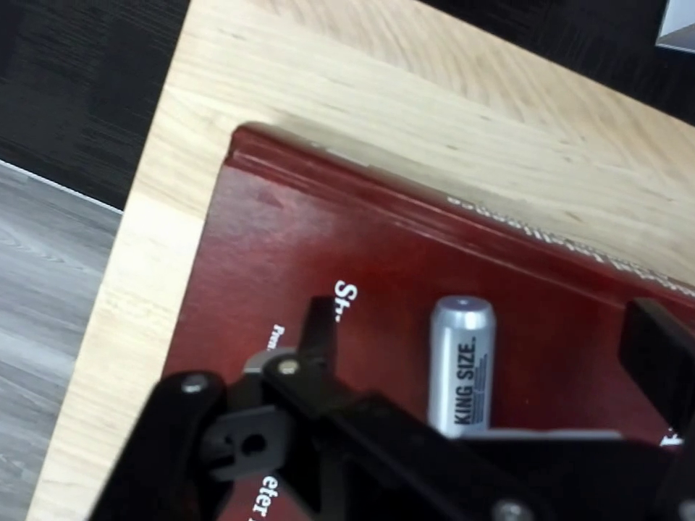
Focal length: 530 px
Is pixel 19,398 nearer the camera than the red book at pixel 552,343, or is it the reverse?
The red book at pixel 552,343
